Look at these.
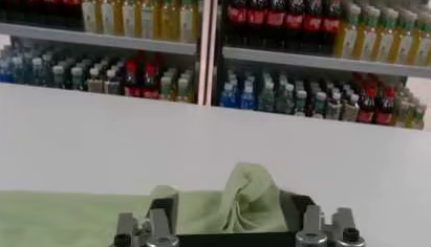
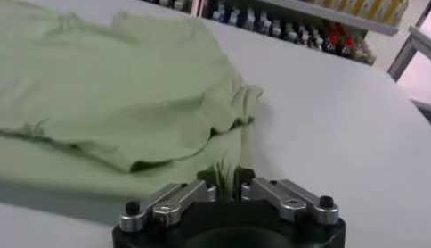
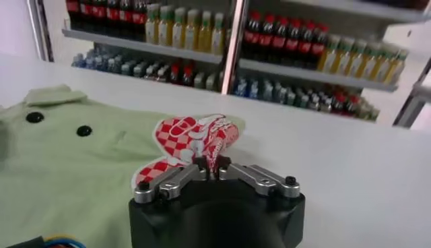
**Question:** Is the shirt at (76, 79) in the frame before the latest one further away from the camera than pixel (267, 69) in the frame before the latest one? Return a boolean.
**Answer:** false

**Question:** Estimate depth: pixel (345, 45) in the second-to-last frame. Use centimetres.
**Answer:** 143.9

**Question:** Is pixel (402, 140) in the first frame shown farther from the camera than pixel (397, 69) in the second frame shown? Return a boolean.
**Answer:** false

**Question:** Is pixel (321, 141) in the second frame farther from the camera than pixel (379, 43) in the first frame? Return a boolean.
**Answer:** false

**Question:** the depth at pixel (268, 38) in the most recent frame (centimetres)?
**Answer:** 118.0

